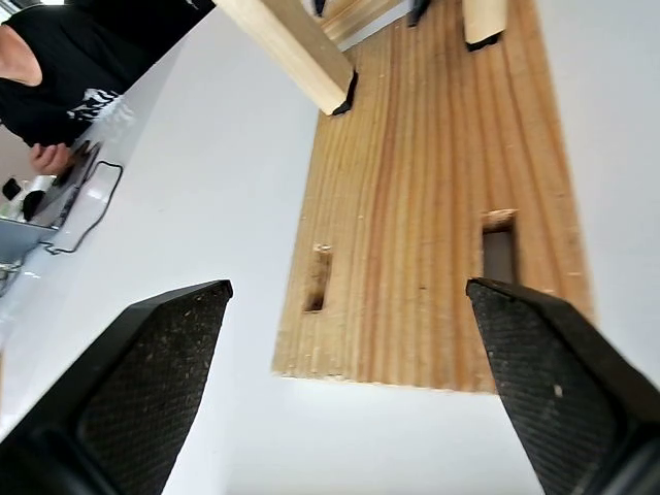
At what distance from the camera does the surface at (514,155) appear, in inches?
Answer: roughly 5.7 inches
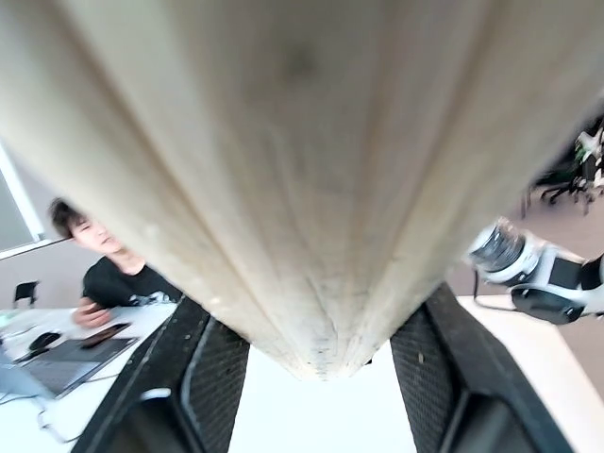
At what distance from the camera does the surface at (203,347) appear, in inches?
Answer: roughly 2.3 inches
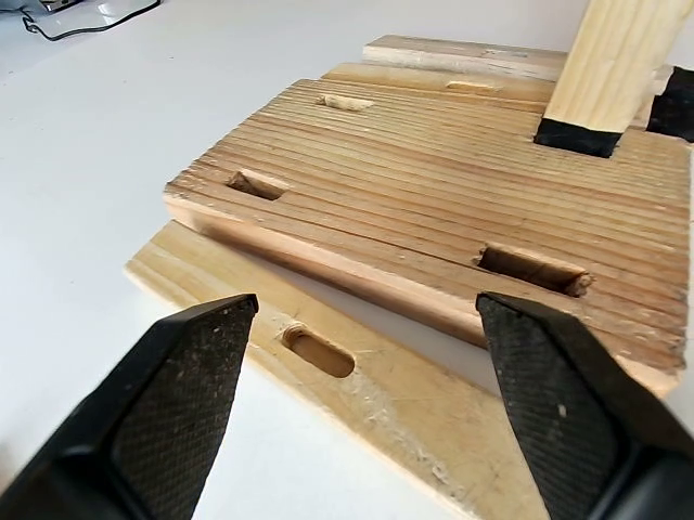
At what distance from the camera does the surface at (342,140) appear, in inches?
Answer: roughly 7.4 inches
